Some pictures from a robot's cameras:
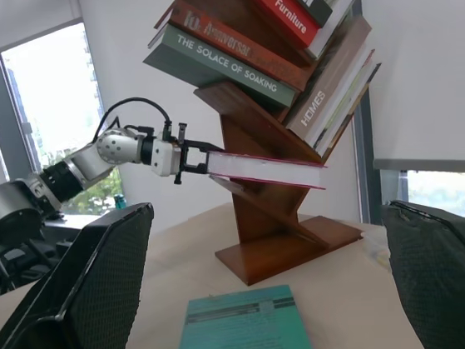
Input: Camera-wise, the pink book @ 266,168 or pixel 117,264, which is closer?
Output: pixel 117,264
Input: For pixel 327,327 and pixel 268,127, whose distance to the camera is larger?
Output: pixel 268,127
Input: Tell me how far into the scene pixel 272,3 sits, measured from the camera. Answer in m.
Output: 0.440
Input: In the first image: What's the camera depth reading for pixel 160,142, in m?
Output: 0.460
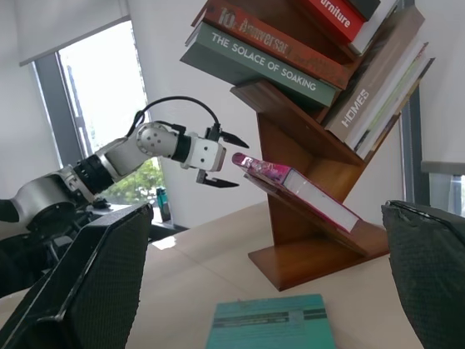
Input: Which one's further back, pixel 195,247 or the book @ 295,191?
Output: pixel 195,247
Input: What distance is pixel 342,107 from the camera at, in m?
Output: 0.474
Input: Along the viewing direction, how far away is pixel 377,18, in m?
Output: 0.453
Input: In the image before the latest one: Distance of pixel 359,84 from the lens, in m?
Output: 0.539
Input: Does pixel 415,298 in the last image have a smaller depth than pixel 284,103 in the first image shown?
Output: yep
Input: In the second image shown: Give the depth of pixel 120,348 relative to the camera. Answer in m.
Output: 0.073
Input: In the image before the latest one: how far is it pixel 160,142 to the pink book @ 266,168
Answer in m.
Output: 0.155
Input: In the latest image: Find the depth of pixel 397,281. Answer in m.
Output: 0.091
